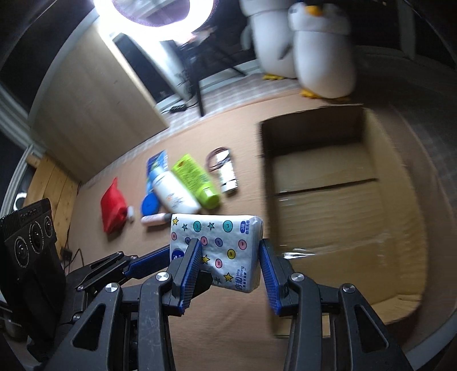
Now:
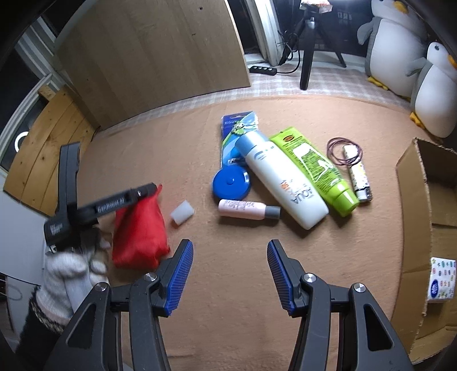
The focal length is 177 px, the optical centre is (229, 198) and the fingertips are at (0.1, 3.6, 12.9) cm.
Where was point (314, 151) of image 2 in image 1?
[193, 168]
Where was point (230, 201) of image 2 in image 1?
[147, 216]
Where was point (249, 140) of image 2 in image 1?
[153, 175]
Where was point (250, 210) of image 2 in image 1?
[156, 219]
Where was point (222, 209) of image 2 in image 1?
[143, 222]
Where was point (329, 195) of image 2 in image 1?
[197, 196]
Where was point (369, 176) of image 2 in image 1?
[240, 169]
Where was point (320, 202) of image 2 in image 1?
[192, 202]
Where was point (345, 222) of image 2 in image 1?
[215, 212]
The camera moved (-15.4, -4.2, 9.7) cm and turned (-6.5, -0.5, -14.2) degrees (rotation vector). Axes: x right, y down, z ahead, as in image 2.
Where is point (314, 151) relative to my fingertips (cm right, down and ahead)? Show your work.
Match in image 1: (193, 168)
Lens distortion: too large to triangulate
Depth ≈ 20.9 cm
Right of the camera ≈ 11.3 cm
Down from the camera ≈ -6.3 cm
From the fingertips = (right, down, depth) − fingertips = (11.3, -6.3, 20.9) − (0.1, 3.6, 12.9) = (11.2, -9.9, 8.0) cm
Between the fingers? no
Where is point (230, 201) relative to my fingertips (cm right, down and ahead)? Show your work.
Match in image 1: (147, 216)
Lens distortion: too large to triangulate
Depth ≈ 21.0 cm
Right of the camera = (x − centre x) × depth / focal length = (230 − 229) × 21.0 / 177 = 0.1 cm
Down from the camera = (y − centre y) × depth / focal length = (201 − 198) × 21.0 / 177 = 0.4 cm
From the fingertips = (right, down, depth) − fingertips = (0.1, 0.4, 21.0) − (0.1, 3.6, 12.9) = (0.0, -3.2, 8.1) cm
Between the fingers? no
